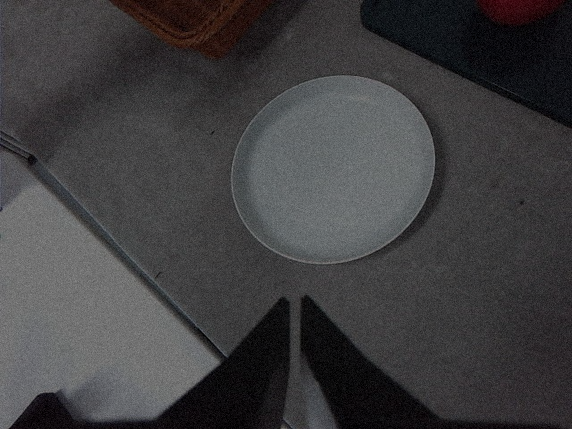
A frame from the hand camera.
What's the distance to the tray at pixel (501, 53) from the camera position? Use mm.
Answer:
364
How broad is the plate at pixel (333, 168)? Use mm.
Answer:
184
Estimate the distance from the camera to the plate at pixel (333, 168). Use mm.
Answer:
375
